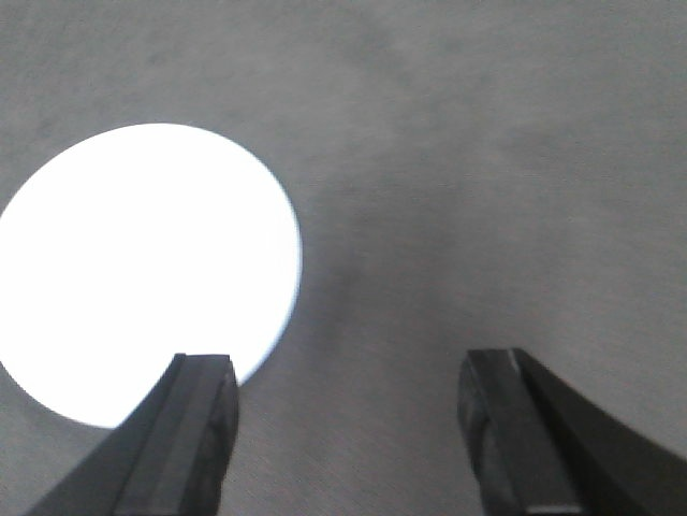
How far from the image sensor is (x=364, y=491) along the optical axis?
0.286 metres

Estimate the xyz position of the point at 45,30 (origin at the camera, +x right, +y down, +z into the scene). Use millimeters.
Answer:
(-220, -154, 392)

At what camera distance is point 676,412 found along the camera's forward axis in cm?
30.2

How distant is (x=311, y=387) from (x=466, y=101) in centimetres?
22.5

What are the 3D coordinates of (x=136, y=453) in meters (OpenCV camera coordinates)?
(-0.033, 0.034, 0.085)

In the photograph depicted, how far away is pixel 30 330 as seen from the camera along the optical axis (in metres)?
0.307

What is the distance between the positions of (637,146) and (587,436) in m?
0.342

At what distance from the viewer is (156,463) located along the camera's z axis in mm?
83

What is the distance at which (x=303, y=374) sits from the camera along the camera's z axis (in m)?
0.308

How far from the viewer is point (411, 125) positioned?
1.217 feet

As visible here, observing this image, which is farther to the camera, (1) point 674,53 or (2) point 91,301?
(1) point 674,53

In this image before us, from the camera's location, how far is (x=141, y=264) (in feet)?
1.074

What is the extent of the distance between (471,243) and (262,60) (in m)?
0.200

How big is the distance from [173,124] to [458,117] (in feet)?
0.654

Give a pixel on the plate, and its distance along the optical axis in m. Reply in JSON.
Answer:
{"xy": [145, 263], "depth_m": 0.327}

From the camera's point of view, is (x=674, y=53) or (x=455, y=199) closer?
(x=455, y=199)

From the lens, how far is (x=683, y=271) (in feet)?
1.091

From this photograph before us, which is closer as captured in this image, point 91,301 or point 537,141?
point 91,301
